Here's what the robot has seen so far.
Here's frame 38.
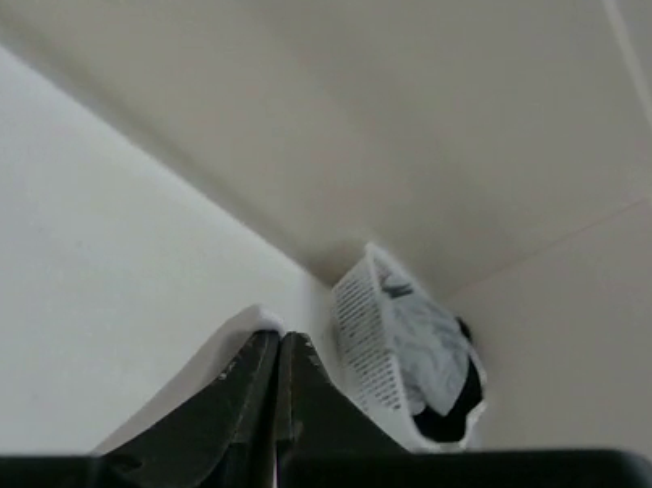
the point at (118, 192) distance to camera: 27.7 in
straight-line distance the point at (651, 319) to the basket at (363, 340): 16.6 in
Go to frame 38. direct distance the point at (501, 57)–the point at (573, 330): 17.9 in
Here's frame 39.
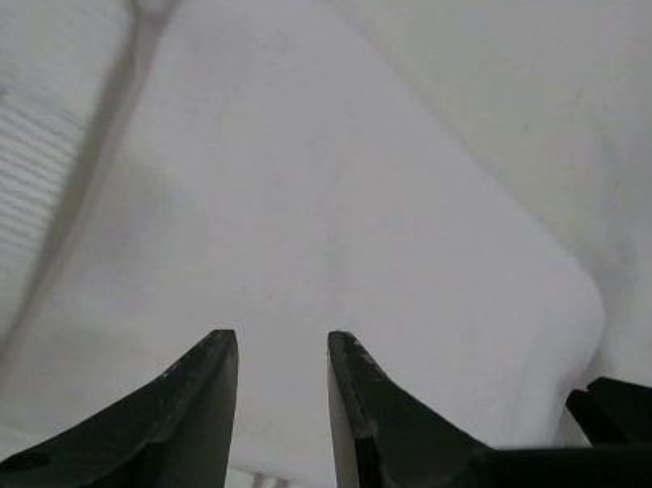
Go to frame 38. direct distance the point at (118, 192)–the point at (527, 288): 27.5 in
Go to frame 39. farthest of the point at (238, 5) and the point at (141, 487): The point at (238, 5)
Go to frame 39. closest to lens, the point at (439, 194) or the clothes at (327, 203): The clothes at (327, 203)
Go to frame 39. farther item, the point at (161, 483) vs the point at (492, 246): The point at (492, 246)
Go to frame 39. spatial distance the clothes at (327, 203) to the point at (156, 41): 3.4 in
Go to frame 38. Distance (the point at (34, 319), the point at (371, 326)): 20.4 in
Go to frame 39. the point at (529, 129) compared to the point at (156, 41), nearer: The point at (156, 41)
